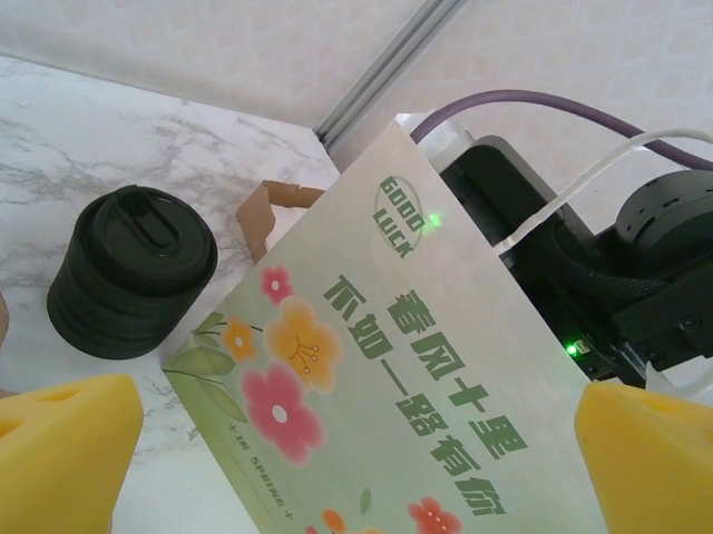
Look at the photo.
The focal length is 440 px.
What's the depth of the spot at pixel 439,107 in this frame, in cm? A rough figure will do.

71

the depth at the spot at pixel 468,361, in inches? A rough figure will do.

7

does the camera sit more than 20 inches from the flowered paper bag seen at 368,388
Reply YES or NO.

NO

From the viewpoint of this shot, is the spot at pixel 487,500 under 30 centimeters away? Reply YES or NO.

YES

